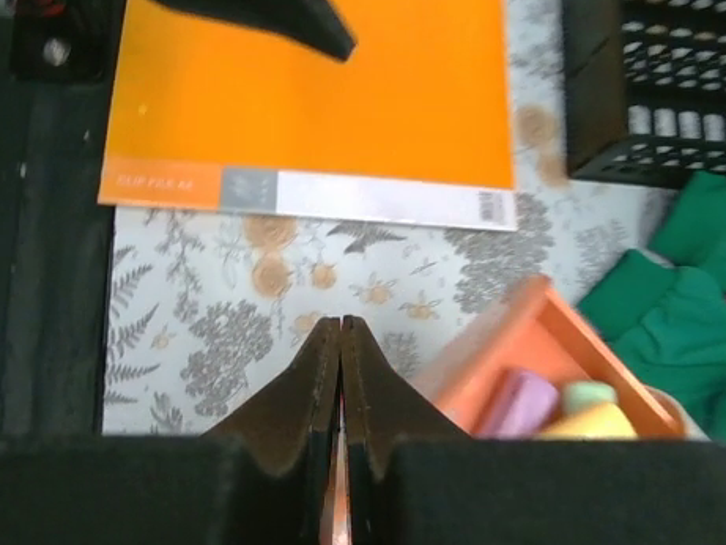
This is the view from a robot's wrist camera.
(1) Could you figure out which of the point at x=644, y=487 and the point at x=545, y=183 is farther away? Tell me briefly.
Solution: The point at x=545, y=183 is further.
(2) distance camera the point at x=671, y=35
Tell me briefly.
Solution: I'd say 56 cm.
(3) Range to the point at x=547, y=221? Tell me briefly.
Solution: Maybe 50 cm.
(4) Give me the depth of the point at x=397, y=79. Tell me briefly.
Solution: About 50 cm from the camera.
